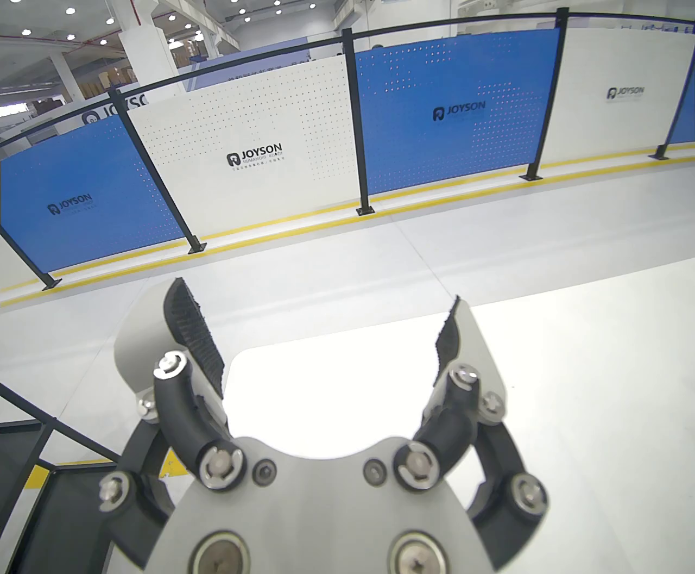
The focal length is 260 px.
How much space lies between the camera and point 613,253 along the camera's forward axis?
4.292 ft

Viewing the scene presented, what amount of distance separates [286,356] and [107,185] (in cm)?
213.7

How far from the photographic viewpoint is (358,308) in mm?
1361

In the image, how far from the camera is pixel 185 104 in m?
1.52

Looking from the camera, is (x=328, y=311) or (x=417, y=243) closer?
(x=328, y=311)

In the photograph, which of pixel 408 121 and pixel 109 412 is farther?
pixel 408 121

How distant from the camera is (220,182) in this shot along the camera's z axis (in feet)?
6.09

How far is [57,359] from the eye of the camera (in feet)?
4.85

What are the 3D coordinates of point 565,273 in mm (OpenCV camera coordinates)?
(1219, -86, 1275)

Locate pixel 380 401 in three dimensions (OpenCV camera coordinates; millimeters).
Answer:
(74, 160, 368)

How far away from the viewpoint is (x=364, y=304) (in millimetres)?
1369

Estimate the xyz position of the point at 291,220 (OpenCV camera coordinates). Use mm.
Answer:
(-304, -560, 2111)

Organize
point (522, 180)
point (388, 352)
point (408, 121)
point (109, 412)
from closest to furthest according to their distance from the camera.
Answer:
1. point (388, 352)
2. point (109, 412)
3. point (408, 121)
4. point (522, 180)

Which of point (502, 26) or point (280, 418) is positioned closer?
point (280, 418)

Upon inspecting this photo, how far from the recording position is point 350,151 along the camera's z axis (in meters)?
1.84

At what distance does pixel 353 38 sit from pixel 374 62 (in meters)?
0.18

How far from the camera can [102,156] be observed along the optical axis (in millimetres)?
1619

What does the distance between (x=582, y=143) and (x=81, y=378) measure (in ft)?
12.83

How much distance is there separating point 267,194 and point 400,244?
1.06 meters

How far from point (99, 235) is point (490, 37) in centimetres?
308.2

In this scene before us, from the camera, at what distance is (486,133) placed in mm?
1855

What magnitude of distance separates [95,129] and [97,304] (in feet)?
3.83

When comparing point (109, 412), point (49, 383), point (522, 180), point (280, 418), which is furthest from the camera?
point (522, 180)
